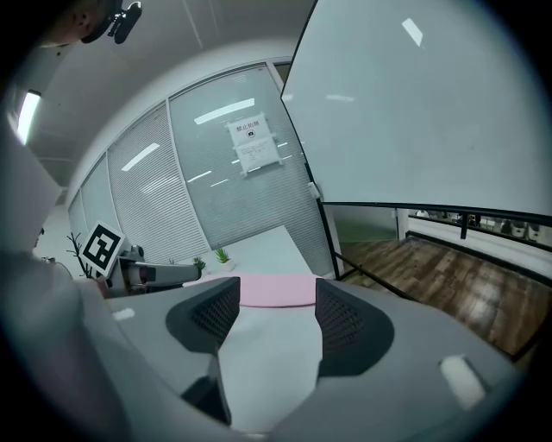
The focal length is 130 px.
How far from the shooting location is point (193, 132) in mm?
936

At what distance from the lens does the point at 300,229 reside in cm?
113.5

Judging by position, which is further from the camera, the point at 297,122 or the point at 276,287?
the point at 297,122

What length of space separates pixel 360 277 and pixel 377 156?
114.7 centimetres

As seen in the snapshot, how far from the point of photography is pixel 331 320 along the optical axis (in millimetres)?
68

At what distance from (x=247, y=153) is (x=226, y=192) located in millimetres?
373

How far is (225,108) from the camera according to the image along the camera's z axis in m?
0.930

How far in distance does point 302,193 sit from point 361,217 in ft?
2.361

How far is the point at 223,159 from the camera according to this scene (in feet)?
3.283

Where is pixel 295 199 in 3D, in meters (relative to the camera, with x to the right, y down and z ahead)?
(0.163, -0.137, 1.100)

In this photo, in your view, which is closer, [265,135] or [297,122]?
[297,122]

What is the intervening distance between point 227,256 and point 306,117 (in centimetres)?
88.2

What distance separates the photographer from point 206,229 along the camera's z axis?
1.063m

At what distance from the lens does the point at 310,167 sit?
88.0cm

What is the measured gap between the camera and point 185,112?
35.18 inches

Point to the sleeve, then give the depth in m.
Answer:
(277, 290), 0.335 m

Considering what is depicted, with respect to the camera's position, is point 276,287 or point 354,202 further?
point 354,202

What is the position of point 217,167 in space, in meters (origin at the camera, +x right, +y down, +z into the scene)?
(-0.490, -0.409, 1.005)
